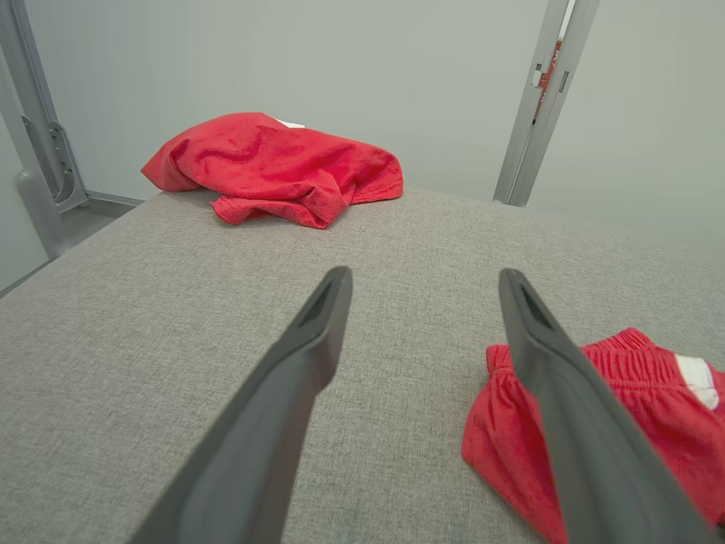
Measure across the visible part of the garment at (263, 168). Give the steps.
Real size ≈ 27.3 cm
Endpoints: (147, 163), (402, 176)
Size in pixels = √((402 - 147)² + (176 - 163)²) = 255 px
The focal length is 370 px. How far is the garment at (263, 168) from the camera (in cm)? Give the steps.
Depth = focal length × real size / size in pixels = 370 × 27.3 / 255 = 39.6 cm
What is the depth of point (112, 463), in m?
0.16
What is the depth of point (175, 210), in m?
0.35
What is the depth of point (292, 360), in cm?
7.3
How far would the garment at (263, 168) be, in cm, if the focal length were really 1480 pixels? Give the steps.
Depth = focal length × real size / size in pixels = 1480 × 27.3 / 255 = 158.4 cm
